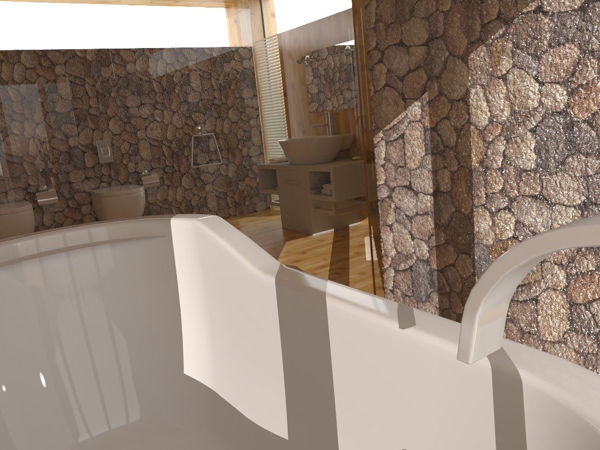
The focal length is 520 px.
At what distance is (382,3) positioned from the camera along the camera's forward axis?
2.14 meters

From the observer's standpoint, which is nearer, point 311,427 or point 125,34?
point 311,427

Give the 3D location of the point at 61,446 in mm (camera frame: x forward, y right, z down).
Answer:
(1493, -684, 637)

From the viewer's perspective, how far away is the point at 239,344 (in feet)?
4.66

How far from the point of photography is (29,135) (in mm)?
4284

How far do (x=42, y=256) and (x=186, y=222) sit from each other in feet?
1.40

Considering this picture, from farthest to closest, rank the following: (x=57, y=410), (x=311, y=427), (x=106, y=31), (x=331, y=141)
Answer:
(x=106, y=31) → (x=331, y=141) → (x=57, y=410) → (x=311, y=427)

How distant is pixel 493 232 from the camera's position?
1.92 metres

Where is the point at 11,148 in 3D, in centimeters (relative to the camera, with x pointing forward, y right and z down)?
(422, -235, -62)

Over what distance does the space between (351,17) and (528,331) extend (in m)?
2.02

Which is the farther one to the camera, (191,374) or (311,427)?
(191,374)

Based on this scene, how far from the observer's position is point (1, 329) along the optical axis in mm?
1469

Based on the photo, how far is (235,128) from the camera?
17.5 feet

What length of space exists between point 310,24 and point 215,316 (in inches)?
143

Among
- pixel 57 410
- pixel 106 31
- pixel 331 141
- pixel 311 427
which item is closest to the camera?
pixel 311 427

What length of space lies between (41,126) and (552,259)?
13.3 ft

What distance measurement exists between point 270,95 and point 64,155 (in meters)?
2.04

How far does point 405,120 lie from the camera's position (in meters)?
2.17

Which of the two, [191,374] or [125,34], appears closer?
[191,374]

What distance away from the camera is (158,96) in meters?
4.85

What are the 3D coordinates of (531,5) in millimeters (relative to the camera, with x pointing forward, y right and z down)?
(1635, 727, -690)

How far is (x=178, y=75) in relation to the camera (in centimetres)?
494

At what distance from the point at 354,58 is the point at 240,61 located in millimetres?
2508
